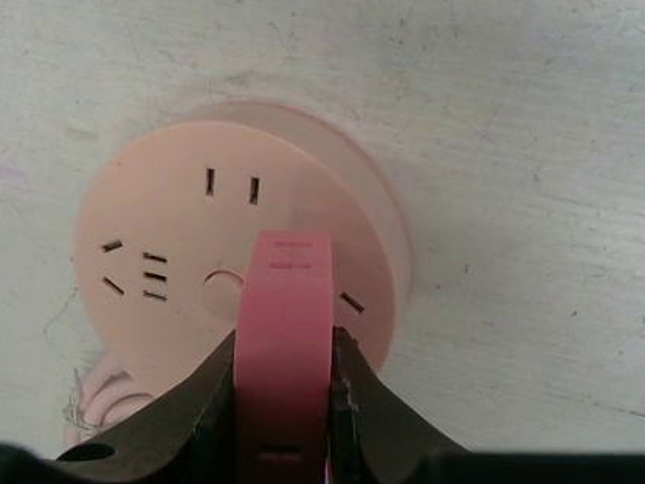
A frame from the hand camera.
i need the depth for the pink plug at 282,408
In centimeters, please.
10.1 centimeters
i need the depth for the point at 444,351
In centimeters, please.
19.9 centimeters
i need the depth for the point at 155,461
In centimeters, please.
6.9 centimeters
i need the depth for the point at 239,248
In centimeters, please.
17.1 centimeters
